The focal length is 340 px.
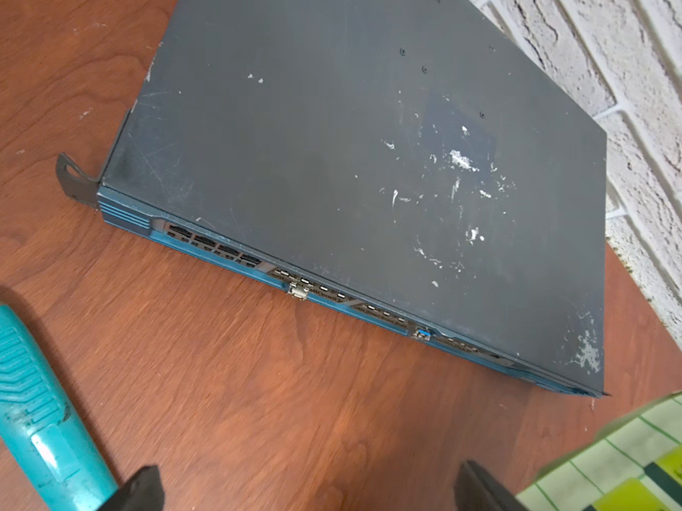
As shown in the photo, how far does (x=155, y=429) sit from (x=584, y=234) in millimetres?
413

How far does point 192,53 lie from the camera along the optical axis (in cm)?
19.2

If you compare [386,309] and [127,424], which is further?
[386,309]

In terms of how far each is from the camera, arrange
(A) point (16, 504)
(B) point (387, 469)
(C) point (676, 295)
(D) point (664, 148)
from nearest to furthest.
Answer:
(A) point (16, 504) → (B) point (387, 469) → (D) point (664, 148) → (C) point (676, 295)

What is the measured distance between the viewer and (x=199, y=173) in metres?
0.181

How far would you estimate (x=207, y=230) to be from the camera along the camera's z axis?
0.178 metres

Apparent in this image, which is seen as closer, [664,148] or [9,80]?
[9,80]

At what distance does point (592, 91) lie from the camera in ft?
1.402

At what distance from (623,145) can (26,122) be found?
0.575 m

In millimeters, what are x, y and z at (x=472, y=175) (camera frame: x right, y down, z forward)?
(106, -60, 297)

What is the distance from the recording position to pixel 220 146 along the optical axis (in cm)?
19.0

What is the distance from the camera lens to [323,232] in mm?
214

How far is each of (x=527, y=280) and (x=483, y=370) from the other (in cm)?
8.7

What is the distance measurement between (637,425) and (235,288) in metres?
0.251

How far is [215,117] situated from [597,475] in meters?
0.281

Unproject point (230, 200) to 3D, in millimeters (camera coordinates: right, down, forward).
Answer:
(-62, -28, 187)

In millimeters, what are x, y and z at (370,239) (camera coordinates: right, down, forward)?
(18, -9, 231)

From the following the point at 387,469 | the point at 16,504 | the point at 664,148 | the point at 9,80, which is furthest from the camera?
the point at 664,148

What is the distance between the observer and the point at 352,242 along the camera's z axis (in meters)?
0.224

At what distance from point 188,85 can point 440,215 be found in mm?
187

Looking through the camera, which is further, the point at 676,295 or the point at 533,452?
the point at 676,295

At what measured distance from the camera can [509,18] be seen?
0.420 meters

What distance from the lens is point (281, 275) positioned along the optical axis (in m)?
0.209
